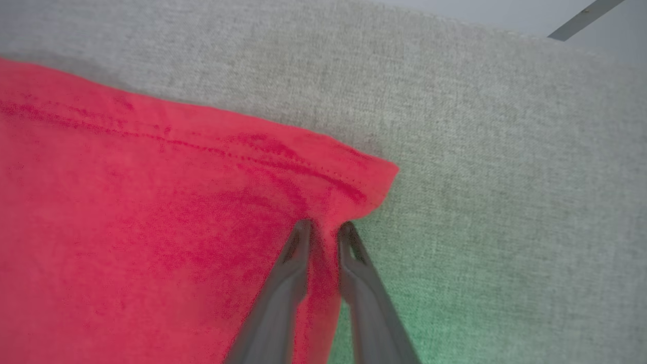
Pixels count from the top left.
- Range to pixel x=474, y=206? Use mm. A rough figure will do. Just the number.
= 119
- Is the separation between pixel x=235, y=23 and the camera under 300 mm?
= yes
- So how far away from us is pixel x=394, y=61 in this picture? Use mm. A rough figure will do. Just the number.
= 127
